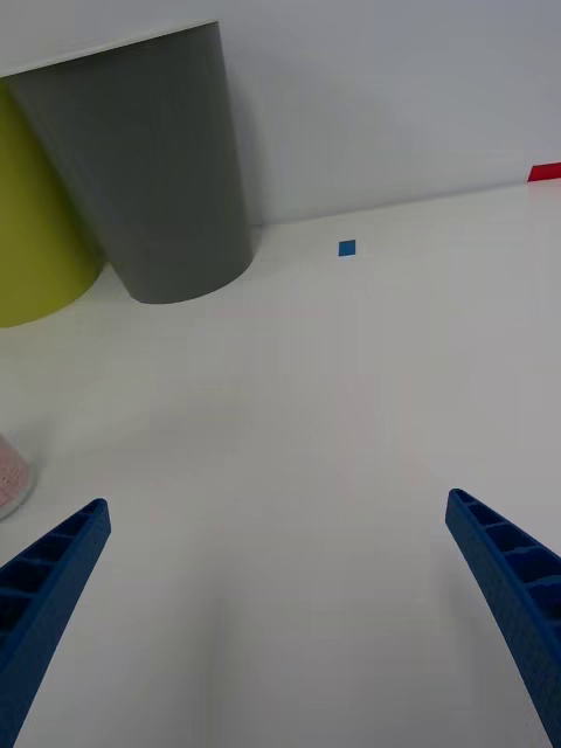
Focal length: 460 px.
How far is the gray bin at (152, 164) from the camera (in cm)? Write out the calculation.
True span ~ 23.1 cm
Opposite edges: (108, 45), (180, 302)
Apparent span = sqrt((180 - 108)**2 + (302 - 45)**2) = 267 px
Depth = focal length * true span / apparent span = 460 * 23.1 / 267 = 39.8 cm
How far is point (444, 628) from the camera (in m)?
0.203
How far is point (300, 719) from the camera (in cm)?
18.7
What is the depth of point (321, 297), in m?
0.447
